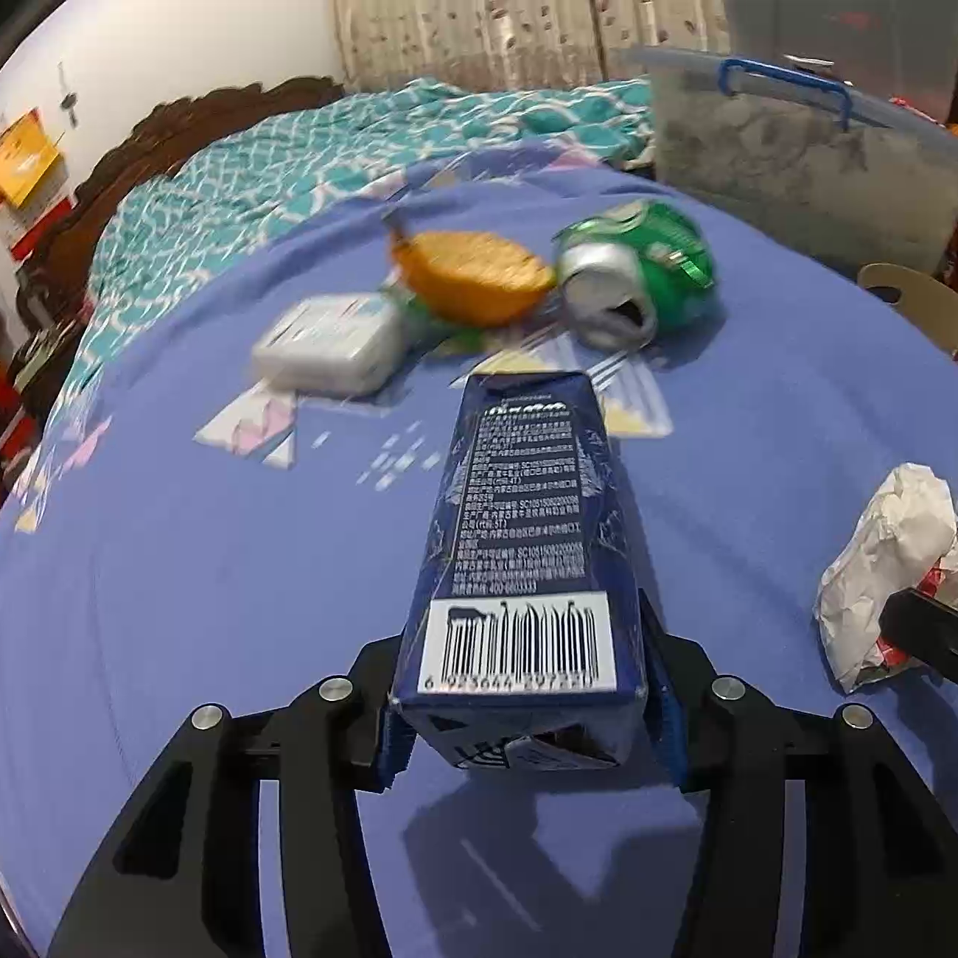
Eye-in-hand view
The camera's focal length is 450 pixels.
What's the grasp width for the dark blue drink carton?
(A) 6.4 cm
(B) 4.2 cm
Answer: (B)
